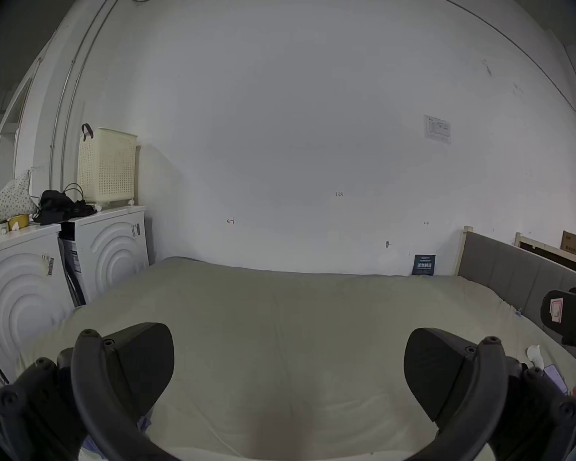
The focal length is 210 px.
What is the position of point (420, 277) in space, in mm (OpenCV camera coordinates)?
(834, 299, 1105)

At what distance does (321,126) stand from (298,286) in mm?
894

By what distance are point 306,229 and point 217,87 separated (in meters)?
1.076

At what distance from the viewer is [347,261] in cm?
122.0

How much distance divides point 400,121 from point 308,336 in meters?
1.272

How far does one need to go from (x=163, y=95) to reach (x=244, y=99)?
0.656m

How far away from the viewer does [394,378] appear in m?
0.411

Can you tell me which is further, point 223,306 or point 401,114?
point 401,114

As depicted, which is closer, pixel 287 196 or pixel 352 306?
pixel 352 306

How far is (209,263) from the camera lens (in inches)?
50.86

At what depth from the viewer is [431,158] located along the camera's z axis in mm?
1066

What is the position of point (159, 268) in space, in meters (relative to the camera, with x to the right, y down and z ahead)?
(-0.745, 0.218, 1.036)

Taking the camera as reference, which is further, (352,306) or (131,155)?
(131,155)

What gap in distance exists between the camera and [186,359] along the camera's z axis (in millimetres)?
458

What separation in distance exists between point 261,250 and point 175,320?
2.282 ft

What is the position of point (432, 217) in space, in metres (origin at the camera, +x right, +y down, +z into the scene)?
(0.947, -0.089, 1.133)

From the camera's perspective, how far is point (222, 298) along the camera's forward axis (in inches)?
32.01

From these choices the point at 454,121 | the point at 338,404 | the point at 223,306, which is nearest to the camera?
the point at 338,404

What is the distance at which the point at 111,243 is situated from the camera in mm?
847

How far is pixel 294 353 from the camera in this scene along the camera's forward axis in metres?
0.531

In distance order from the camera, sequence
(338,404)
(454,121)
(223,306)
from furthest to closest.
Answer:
(454,121), (223,306), (338,404)

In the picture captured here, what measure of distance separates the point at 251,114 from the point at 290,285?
99.8 cm

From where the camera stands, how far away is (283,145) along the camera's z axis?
1.123m
